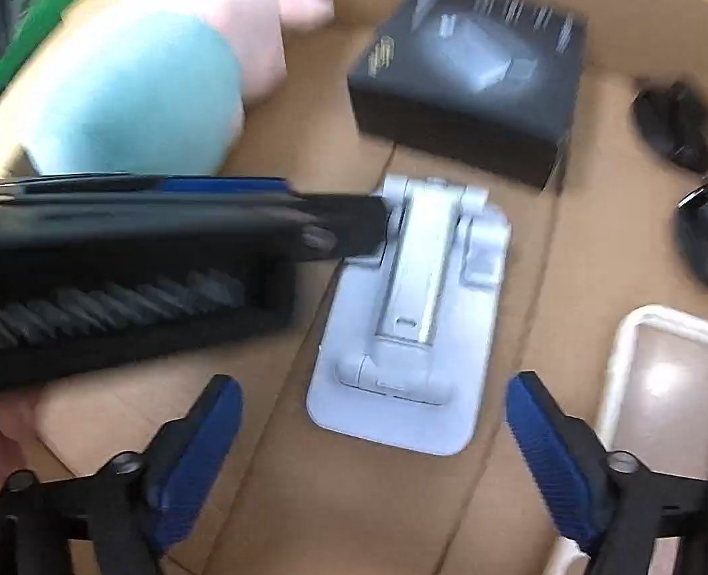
Does the black carton at x=472, y=76 or the spot at pixel x=607, y=504 sit farther from the camera? Answer in a sentence.
It's the black carton at x=472, y=76.
Quick one: depth of the grey folding phone stand at x=411, y=310? Answer in a sentence.
The camera is 155 mm from the grey folding phone stand at x=411, y=310.
Work out how far the open cardboard box at x=506, y=571 is from the camera's viewpoint. Tell me briefly.
Roughly 130 mm.
How far does the spot at pixel x=210, y=122 lie from the point of view of this shot? Tell me briefly.
Around 154 mm.
Not the pixel distance, the real one: how far is the beige phone case at x=672, y=405 from the open cardboard box at x=506, y=571? Tell me briefly.
Around 100 mm.
